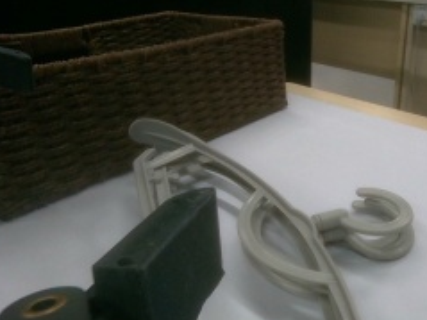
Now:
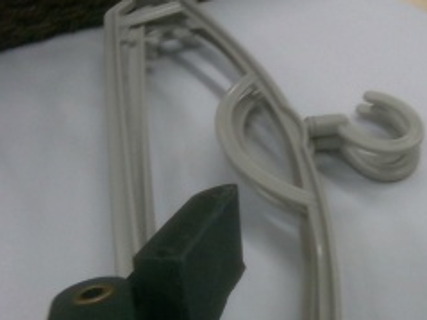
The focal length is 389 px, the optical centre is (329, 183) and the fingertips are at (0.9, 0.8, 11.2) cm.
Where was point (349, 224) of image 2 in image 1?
[365, 300]
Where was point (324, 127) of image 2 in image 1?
[328, 221]
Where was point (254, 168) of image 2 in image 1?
[273, 259]
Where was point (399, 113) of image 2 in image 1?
[388, 201]
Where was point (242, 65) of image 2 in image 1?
[250, 184]
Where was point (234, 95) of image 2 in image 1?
[250, 207]
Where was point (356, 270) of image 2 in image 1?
out of view
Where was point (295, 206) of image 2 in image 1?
[317, 288]
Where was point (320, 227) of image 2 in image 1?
[342, 300]
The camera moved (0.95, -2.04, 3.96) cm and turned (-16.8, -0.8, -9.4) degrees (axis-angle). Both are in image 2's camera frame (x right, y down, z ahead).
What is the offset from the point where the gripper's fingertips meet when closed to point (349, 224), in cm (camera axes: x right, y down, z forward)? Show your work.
In image 1: (365, 300)
Lens distortion: small
With the camera's turn undone = (365, 300) rotated by (16.8, 0.8, 9.4) degrees = (359, 188)
Parallax in y = 188 - 224 = -36 px
Pixels from centre = 188 - 183 = 5 px
Depth = (focal length * move down - pixels from centre * move ahead) / parallax = (389 * (-2.04) - 5 * 3.96) / (-36) = (-793.56 - 19.8) / (-36) = -813.36 / (-36) = 22.6 cm
Right of the camera = (x - centre x) * depth / focal length = (349 - 329) * 22.6 / 389 = 1.2 cm
Down from the camera = (y - centre y) * depth / focal length = (224 - 183) * 22.6 / 389 = 2.4 cm
Offset = (right, down, depth) - fingertips = (1.2, 2.4, 22.6) - (0.9, 0.8, 11.2) = (0.3, 1.6, 11.4) cm
Would the fingertips close on that exact spot? no
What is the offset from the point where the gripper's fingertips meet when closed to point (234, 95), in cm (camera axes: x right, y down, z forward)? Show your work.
In image 1: (250, 207)
Lens distortion: small
With the camera's turn undone = (250, 207) rotated by (16.8, 0.8, 9.4) degrees = (260, 78)
Parallax in x = 260 - 234 = 26 px
Pixels from centre = 260 - 329 = -69 px
Depth = (focal length * move right - pixels from centre * move ahead) / parallax = (389 * 0.95 - (-69) * 3.96) / 26 = (369.55 - (-273.24)) / 26 = 642.79 / 26 = 24.7 cm
Right of the camera = (x - centre x) * depth / focal length = (234 - 329) * 24.7 / 389 = -6.0 cm
Down from the camera = (y - centre y) * depth / focal length = (95 - 183) * 24.7 / 389 = -5.6 cm
Offset = (right, down, depth) - fingertips = (-6.0, -5.6, 24.7) - (0.9, 0.8, 11.2) = (-6.9, -6.4, 13.5) cm
Would the fingertips close on that exact spot? no
